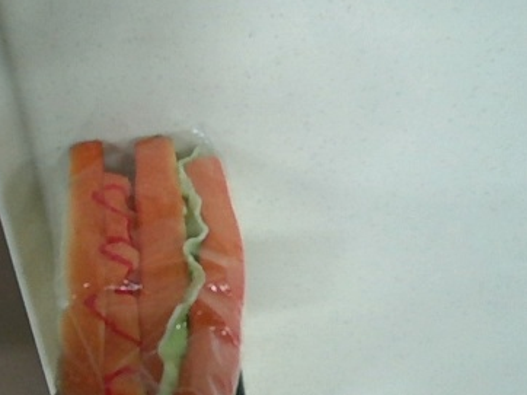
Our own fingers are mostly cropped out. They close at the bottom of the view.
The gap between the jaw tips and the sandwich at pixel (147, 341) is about 2 inches.
